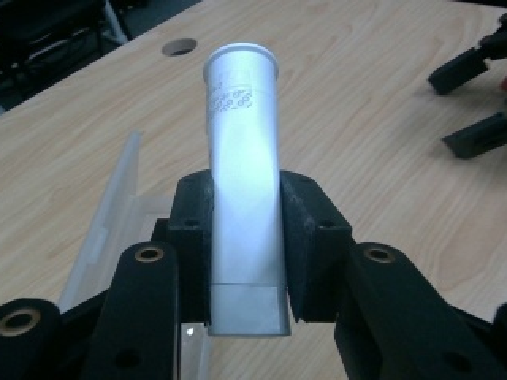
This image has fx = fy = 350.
the silvery tube - width - 0.019 m
distance from camera to the silvery tube - 0.103 m
